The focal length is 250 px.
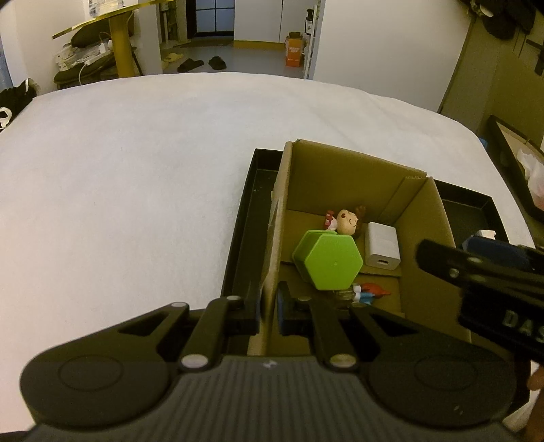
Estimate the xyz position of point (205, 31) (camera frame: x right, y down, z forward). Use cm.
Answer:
(-74.2, -228.5, 222.1)

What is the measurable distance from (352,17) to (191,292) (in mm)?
1451

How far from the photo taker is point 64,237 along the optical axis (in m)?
0.24

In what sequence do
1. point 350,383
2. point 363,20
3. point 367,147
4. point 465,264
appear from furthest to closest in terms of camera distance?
point 363,20, point 367,147, point 465,264, point 350,383

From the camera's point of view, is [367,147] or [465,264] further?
[367,147]

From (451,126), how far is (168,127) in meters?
0.65

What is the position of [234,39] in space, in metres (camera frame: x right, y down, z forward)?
(-0.338, -1.835, 1.958)

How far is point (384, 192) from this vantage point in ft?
0.75

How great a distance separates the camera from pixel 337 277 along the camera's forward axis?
0.18 metres

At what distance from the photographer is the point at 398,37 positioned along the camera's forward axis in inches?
37.59

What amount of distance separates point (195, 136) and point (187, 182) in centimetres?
10.5

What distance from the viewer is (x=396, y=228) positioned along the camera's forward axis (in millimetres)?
255

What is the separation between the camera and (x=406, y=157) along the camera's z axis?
380 millimetres

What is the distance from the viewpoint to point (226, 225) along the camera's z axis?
0.883ft

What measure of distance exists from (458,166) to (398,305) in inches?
14.18

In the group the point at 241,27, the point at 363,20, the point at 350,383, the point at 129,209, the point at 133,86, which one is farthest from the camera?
the point at 241,27

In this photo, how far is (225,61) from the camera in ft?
5.64

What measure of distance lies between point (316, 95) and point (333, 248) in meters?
0.43

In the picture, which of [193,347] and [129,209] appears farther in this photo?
[129,209]

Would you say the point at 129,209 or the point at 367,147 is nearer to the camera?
the point at 129,209

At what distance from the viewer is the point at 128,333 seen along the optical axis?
7.2cm

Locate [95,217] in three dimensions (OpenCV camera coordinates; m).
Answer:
(-0.217, -0.013, 0.263)

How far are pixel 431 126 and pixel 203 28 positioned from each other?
292.5cm
